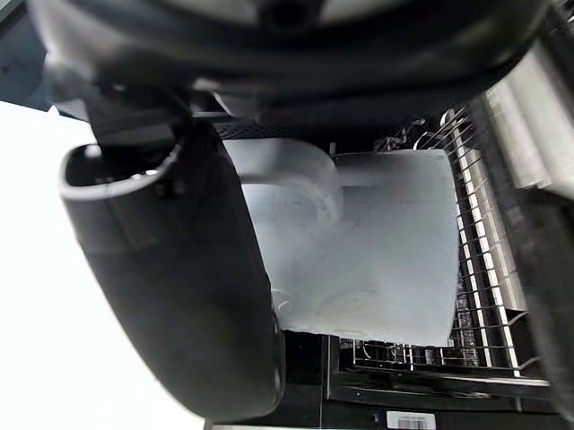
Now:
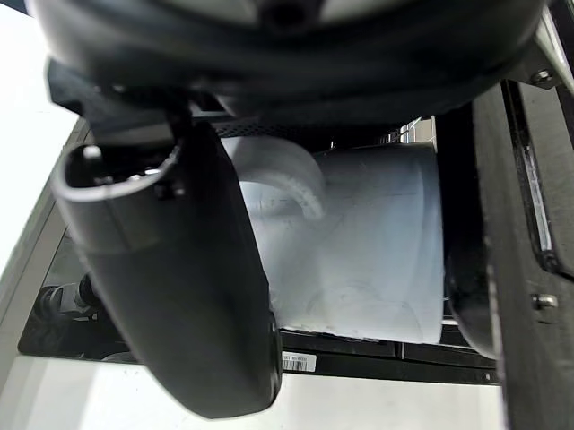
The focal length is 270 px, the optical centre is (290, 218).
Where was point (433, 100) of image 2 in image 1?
on the gripper
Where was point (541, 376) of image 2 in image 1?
out of view
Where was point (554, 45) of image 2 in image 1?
out of view
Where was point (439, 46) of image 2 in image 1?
on the gripper
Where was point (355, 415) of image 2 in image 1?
out of view
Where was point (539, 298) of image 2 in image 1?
out of view
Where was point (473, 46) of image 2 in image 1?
on the gripper
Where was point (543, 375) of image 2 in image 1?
out of view
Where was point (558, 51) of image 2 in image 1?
out of view
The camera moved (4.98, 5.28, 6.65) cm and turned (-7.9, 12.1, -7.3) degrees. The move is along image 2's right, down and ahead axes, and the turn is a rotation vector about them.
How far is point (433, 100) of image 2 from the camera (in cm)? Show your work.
Same point in image 1: it moves with the camera, so can't triangulate
Depth by eye ≈ 5.2 cm
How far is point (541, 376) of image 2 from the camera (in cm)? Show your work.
Same point in image 1: out of view, so can't triangulate
Depth by eye ≈ 4.7 cm
